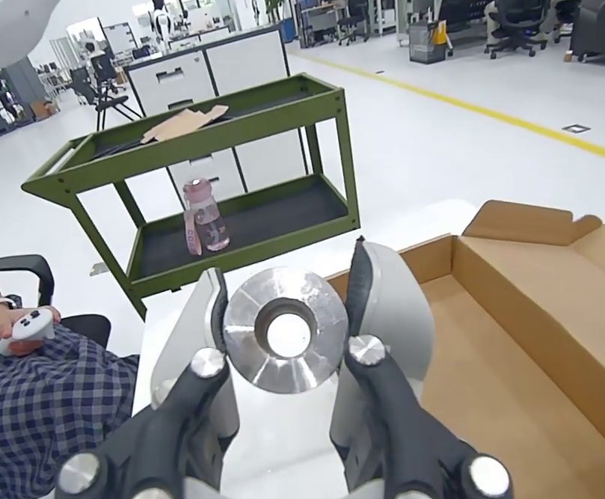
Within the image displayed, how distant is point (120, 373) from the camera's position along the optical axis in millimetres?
511

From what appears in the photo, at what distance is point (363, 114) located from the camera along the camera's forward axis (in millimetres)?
3234

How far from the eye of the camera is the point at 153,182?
114.97 inches

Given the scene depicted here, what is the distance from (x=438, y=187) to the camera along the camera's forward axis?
193.6cm

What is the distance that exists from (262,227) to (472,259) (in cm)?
75.9

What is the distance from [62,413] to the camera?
0.451m

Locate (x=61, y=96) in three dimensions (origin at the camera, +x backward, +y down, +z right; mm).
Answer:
(-5351, -2304, -3637)

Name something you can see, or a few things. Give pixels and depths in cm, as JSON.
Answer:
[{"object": "green cart", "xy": [207, 141], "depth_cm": 78.7}]

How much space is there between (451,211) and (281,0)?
631.0 cm

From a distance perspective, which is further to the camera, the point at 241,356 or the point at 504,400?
the point at 504,400

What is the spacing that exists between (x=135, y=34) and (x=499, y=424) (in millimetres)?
6807

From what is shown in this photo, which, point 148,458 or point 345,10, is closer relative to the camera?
point 148,458

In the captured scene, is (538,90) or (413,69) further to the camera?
(413,69)

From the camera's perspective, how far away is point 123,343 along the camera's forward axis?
1.424m

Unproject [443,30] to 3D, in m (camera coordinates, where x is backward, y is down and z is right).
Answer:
(-4.299, -2.597, 1.656)

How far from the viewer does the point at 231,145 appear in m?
0.800

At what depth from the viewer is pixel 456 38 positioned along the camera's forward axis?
4.698 m

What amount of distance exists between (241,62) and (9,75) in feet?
16.673
